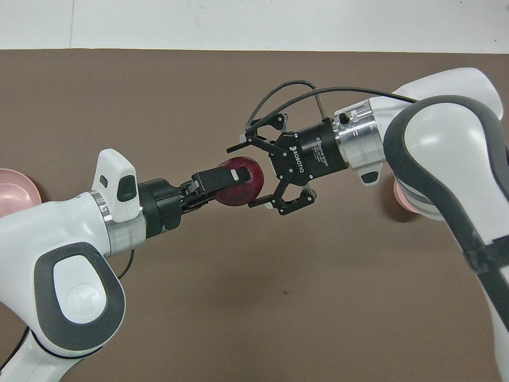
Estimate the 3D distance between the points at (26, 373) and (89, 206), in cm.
21.3
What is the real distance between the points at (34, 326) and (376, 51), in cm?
95.3
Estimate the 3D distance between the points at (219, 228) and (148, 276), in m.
0.200
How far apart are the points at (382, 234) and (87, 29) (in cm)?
90.1
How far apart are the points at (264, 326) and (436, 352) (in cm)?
39.8
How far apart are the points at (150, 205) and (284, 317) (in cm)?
52.5
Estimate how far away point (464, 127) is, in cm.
32.6
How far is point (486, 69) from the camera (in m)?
0.927
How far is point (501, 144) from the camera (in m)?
0.322
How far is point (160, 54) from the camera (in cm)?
93.1
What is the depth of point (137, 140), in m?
0.892
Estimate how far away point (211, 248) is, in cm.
86.1
